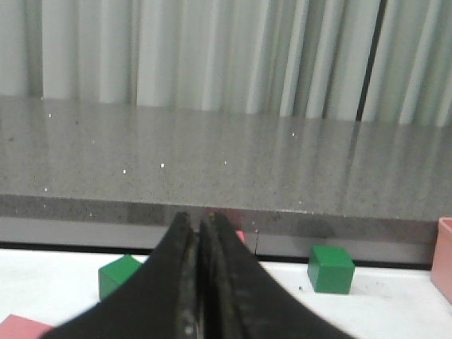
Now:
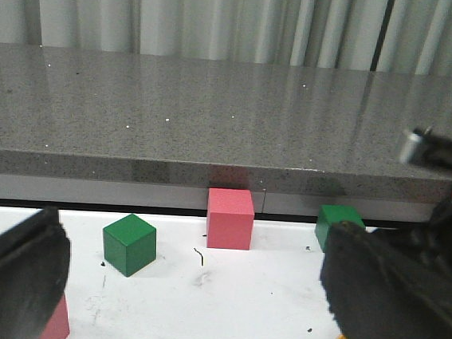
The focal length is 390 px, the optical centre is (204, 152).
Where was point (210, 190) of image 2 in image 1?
hidden
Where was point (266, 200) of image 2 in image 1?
[258, 241]
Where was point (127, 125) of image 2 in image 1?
[124, 170]
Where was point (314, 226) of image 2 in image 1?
[306, 266]
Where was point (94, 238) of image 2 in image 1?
[89, 278]
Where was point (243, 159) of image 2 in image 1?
[235, 201]
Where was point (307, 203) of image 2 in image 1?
[298, 244]
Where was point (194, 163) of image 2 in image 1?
[188, 205]
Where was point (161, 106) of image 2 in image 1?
[157, 152]
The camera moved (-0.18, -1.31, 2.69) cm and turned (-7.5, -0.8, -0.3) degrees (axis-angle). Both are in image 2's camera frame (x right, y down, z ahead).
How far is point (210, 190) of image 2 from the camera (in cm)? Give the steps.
In image 1: hidden, so can't triangulate
Estimated depth ≈ 55.9 cm
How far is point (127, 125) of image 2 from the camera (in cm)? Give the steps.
In image 1: (124, 170)
Lens distortion: small
Corrected for the turn = (124, 170) rotated by (7.5, 0.8, 0.3) degrees = (130, 118)
Shift in y = 118 − 125 = -7 px, too small to triangulate
Estimated depth ≈ 65.9 cm
